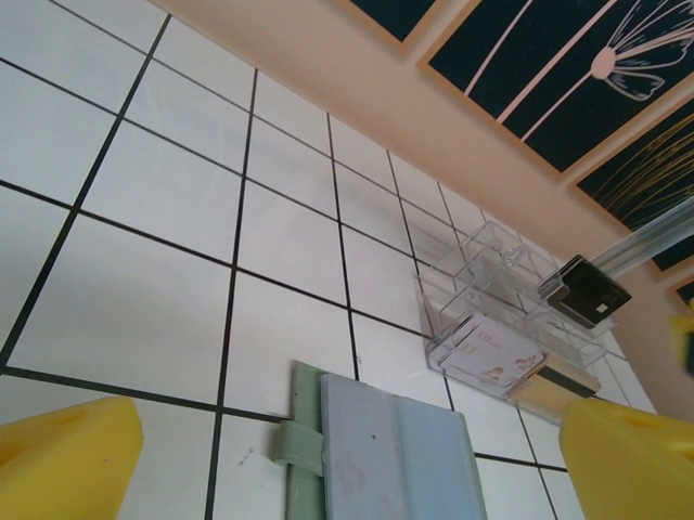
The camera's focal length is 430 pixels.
Give me the range from the camera to the point at (43,505).
Answer:
6.7 centimetres.
please estimate depth for the point at (51,400)
Answer:
18.4 centimetres.
Check which of the point at (403,101) and the point at (65,468) is farther from the camera.
Answer:
The point at (403,101).
Calculate the distance from the point at (403,101) to the point at (143,335).
Answer:
45.8 centimetres.
Tell me how far into the scene the point at (185,183) sits, measured from the camera.
Answer:
31.1 centimetres.
Is the point at (349,35) or the point at (143,335) the nearer one?
Answer:
The point at (143,335).
